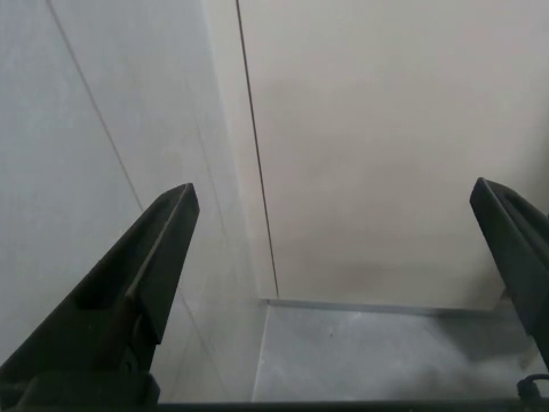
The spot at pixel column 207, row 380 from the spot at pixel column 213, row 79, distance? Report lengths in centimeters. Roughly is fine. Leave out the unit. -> 34
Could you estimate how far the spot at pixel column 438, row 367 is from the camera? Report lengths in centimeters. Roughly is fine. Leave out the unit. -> 68
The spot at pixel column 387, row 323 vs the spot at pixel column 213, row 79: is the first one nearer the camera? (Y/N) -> N.
